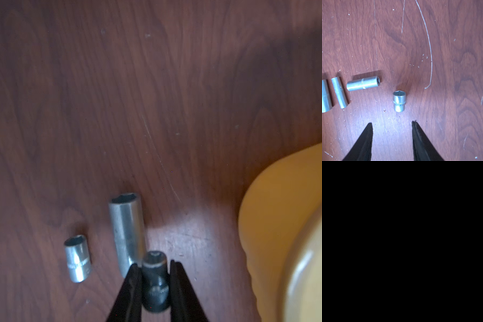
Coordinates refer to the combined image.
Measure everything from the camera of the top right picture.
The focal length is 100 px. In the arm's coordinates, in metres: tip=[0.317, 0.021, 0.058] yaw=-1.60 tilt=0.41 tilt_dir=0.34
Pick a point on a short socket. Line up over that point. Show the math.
Short socket: at (399, 103)
Going straight down, the gripper lands at: (399, 112)
Error right in the picture: about 0.000 m
Error up in the picture: about 0.012 m
Picture right, in the arm's axes = (cos(yaw), sin(yaw)) = (cos(-1.60), sin(-1.60)) = (-0.029, -1.000)
Picture up, in the arm's axes = (-sin(yaw), cos(yaw)) = (1.000, -0.029)
Move = error right * picture right + error up * picture up = 0.000 * (-0.029, -1.000) + 0.012 * (1.000, -0.029) = (0.012, 0.000) m
New position = tip + move = (0.317, 0.021) + (0.012, 0.000) = (0.329, 0.021) m
Length of the move = sqrt(0.012^2 + 0.000^2) = 0.012 m
Lined up already (within 0.02 m)? 0.012 < 0.02, so yes
